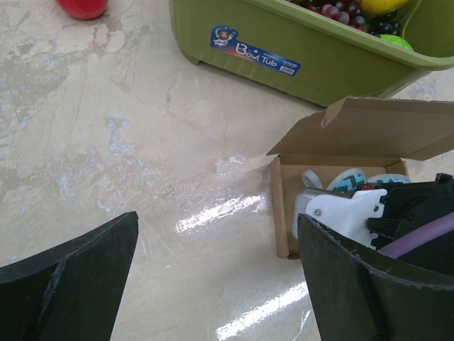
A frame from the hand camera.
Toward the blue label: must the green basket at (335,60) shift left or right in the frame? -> left
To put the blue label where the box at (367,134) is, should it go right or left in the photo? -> right
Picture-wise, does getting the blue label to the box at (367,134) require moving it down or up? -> down
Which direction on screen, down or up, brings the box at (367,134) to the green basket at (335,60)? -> up
